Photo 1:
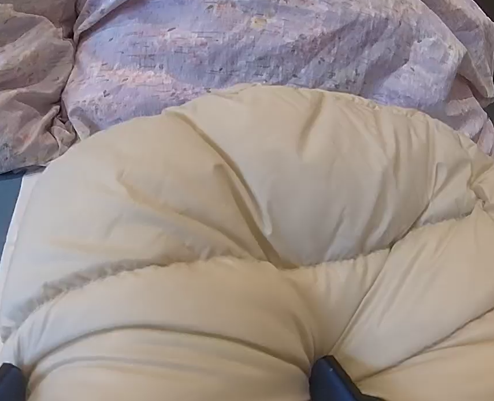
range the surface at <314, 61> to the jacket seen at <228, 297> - 24.9 centimeters
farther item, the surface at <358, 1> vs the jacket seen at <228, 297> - the surface at <358, 1>
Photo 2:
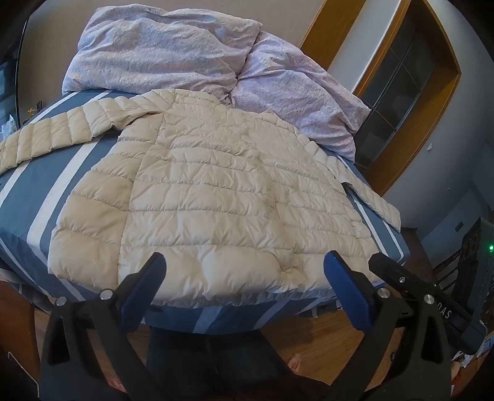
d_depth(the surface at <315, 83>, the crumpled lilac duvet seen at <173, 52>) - 12.8 centimeters
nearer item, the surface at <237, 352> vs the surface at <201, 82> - the surface at <237, 352>
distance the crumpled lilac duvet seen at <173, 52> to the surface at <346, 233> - 66.6 centimeters
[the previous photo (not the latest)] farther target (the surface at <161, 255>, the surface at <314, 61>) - the surface at <314, 61>
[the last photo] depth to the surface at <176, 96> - 43.9 centimeters
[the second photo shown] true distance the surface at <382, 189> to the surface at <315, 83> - 138.9 centimeters
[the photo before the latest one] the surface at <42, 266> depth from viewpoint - 8.8 centimeters
